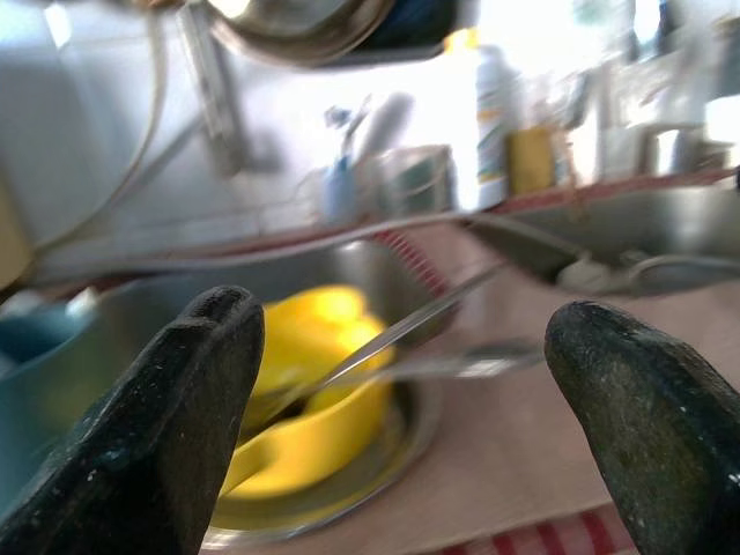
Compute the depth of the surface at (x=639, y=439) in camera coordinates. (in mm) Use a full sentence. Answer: The camera sees the surface at (x=639, y=439) at a depth of 72 millimetres.
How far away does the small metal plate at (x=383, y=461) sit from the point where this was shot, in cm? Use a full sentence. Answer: The z-distance from the camera to the small metal plate at (x=383, y=461) is 21 centimetres.
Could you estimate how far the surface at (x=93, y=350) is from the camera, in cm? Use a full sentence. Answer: From where the picture was taken, the surface at (x=93, y=350) is about 20 centimetres away.
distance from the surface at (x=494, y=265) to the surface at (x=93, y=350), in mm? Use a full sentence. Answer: The direct distance between the surface at (x=494, y=265) and the surface at (x=93, y=350) works out to 357 millimetres.
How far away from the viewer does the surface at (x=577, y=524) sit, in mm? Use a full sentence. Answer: Seen from the camera, the surface at (x=577, y=524) lies at a depth of 194 millimetres.
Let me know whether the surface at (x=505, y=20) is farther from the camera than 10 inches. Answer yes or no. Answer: Yes.
